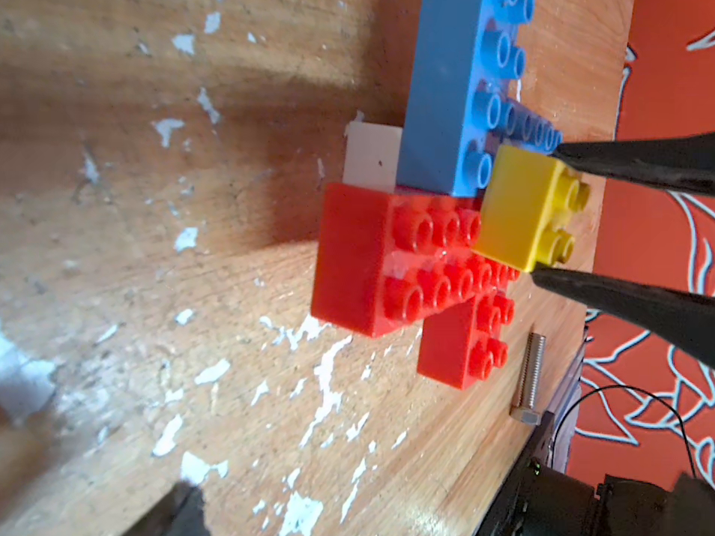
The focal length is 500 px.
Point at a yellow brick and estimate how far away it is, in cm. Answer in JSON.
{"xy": [538, 191], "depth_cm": 14.7}
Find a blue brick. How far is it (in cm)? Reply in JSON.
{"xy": [478, 7], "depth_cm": 13.2}
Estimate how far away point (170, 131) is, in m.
0.103
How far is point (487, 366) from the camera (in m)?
0.181
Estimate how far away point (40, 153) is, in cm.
8.3
